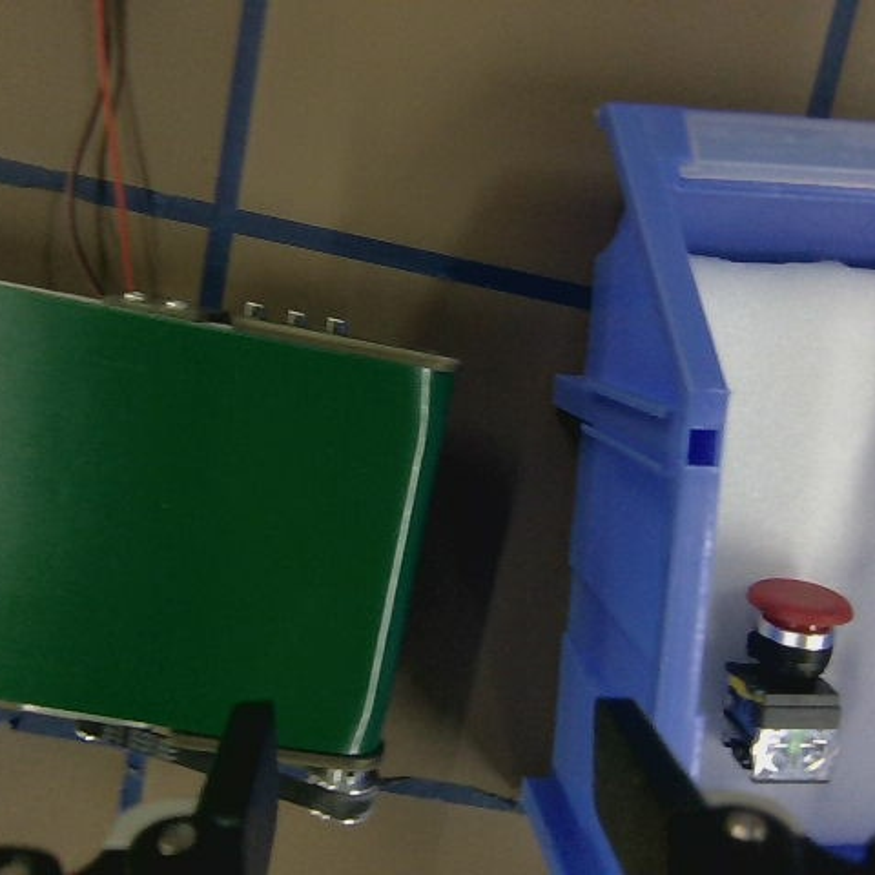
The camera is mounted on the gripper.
**How far back from the lens is the red button located at [788, 686]? Tell me briefly.**
Somewhere near 34.2 centimetres.

**does the gripper need to shift right to line up with the red button located at [788, 686]
Write 1 for yes and 0 for no.**
1

